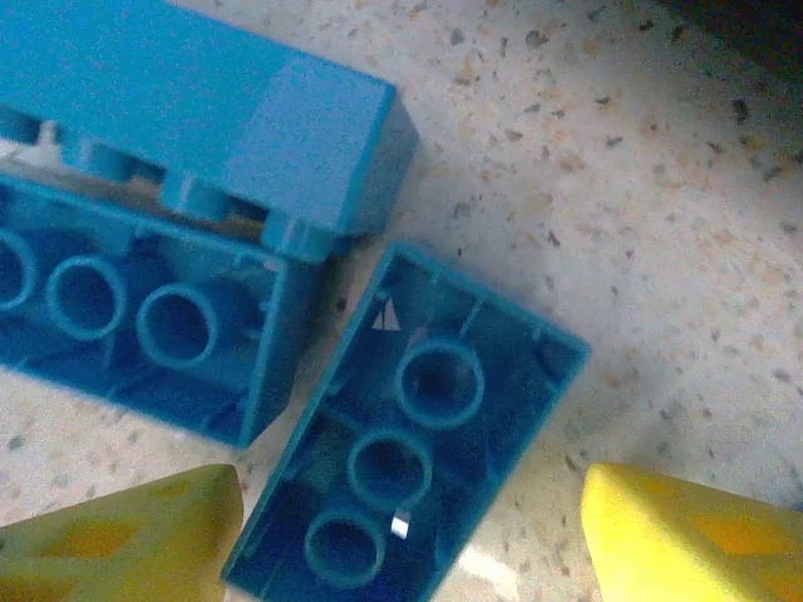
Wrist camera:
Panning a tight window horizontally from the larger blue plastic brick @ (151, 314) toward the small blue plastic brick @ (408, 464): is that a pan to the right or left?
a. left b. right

b. right

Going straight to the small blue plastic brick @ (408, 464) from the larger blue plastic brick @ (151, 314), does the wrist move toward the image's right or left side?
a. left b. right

b. right

